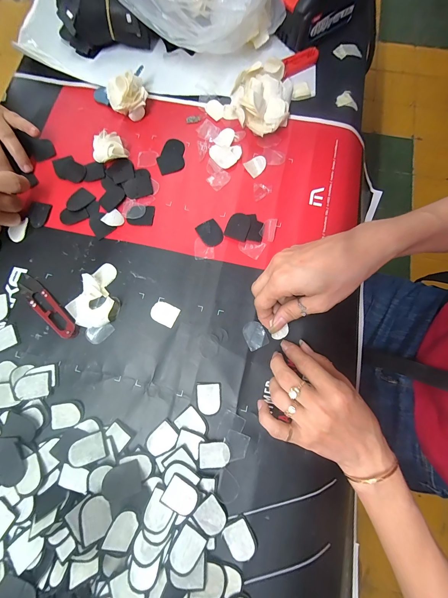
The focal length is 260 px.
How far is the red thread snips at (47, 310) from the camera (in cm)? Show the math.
Edge pixels: (20, 276), (75, 336)
Physical span: about 9.4 cm
Span in pixels = sqrt((75 - 20)^2 + (336 - 276)^2) = 81 px
Depth = focal length * physical span / span in pixels = 260 * 9.4 / 81 = 30.2 cm
